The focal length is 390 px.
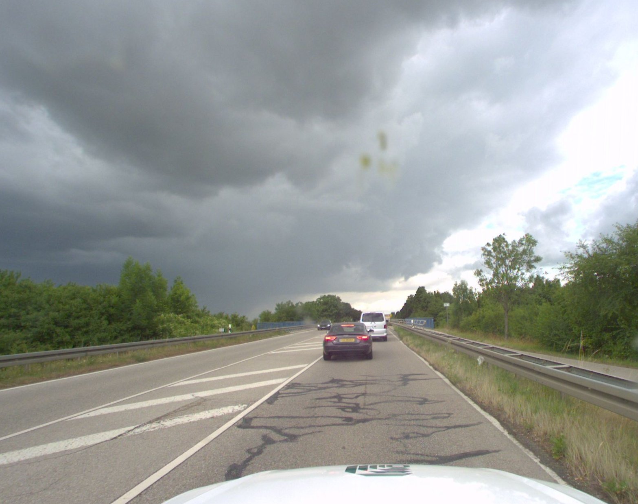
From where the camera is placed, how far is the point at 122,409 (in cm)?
730

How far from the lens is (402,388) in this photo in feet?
26.8

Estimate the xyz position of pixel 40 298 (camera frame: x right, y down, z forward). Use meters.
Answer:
(-13.53, 2.48, 21.44)

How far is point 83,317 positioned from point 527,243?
78.0ft

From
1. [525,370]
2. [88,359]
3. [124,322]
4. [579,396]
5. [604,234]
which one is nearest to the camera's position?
[579,396]

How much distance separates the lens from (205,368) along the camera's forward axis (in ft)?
43.7

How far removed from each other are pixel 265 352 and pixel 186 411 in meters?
11.9

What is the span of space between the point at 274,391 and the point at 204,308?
2856 cm

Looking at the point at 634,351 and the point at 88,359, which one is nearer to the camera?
the point at 634,351

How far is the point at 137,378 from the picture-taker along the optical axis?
37.2 feet

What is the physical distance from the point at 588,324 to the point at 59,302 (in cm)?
2378

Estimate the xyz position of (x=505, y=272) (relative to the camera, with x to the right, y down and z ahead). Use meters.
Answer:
(10.80, 1.12, 21.59)

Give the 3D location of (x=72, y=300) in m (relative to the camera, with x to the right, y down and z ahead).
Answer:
(-12.42, 2.66, 21.99)

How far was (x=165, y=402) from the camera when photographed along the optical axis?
25.2 ft

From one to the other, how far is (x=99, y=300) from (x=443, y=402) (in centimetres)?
2084

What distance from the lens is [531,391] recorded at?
592 centimetres

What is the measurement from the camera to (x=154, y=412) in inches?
270

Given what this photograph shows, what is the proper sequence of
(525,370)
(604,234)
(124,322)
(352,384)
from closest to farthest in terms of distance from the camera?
1. (525,370)
2. (352,384)
3. (604,234)
4. (124,322)

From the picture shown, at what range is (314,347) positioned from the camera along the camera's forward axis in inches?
855

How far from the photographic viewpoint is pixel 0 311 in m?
20.7

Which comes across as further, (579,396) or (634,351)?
(634,351)

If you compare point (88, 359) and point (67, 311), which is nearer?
point (88, 359)

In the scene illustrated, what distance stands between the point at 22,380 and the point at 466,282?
110 feet
